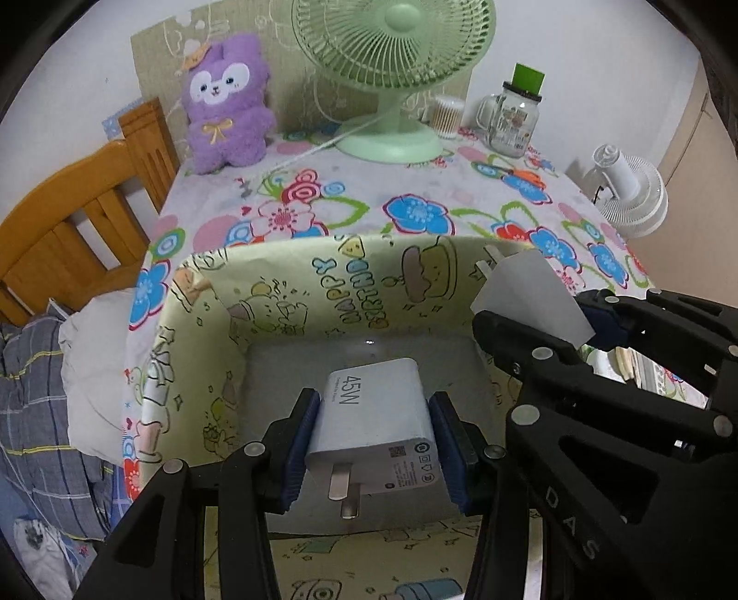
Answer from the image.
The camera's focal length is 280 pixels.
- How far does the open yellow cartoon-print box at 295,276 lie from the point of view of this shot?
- about 137 millimeters
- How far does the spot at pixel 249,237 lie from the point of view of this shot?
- about 262 millimeters
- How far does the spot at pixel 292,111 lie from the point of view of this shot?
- about 374 millimeters
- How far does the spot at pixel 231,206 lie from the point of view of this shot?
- about 288 millimeters
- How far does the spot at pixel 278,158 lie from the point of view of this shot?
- about 348 millimeters
